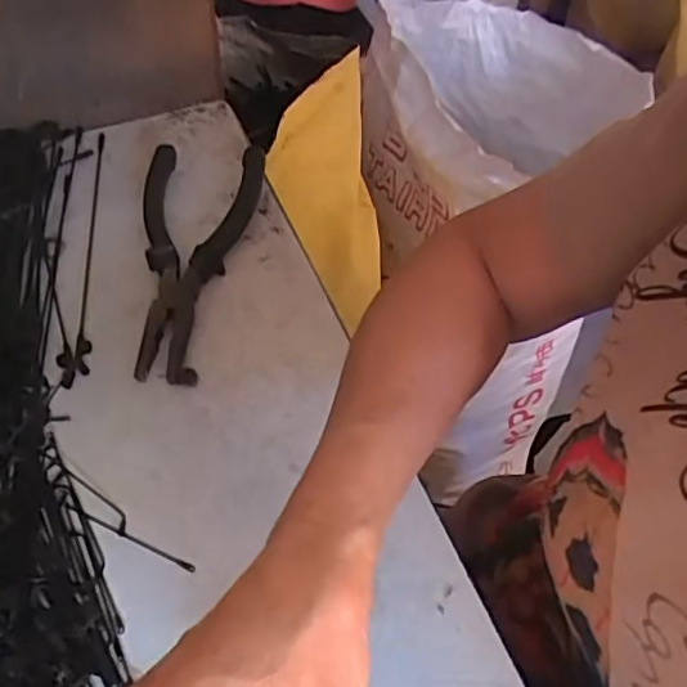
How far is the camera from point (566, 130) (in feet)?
3.125

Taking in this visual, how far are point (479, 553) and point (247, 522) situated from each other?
0.200 m

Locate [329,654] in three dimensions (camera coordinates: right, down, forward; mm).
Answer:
(-4, 85, 198)

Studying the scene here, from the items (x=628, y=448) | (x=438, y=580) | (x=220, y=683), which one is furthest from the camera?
(x=438, y=580)

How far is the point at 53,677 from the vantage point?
0.304 metres

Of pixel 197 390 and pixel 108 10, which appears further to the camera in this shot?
pixel 108 10

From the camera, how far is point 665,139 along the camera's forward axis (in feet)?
0.879

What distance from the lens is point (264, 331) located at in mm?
419

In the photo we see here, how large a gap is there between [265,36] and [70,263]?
15.57 inches

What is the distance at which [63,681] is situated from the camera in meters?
0.304

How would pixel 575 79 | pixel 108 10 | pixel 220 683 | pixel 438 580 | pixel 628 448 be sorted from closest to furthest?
1. pixel 220 683
2. pixel 628 448
3. pixel 438 580
4. pixel 108 10
5. pixel 575 79

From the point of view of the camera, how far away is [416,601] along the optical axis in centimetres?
33.0

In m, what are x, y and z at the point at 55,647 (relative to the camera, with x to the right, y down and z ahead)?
(-0.124, 0.131, 0.310)

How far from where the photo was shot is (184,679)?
19.0cm

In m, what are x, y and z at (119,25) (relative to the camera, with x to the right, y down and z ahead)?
(-0.146, -0.207, 0.470)

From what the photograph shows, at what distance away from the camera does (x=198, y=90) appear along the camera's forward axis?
0.530 m

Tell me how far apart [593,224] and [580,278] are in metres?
0.027

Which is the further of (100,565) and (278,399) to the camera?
(278,399)

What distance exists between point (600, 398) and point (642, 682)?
0.101 meters

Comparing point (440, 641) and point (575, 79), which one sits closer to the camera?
point (440, 641)

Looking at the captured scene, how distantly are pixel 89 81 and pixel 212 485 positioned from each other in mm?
305

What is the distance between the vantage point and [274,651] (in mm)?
193

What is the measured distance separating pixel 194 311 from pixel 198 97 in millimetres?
199
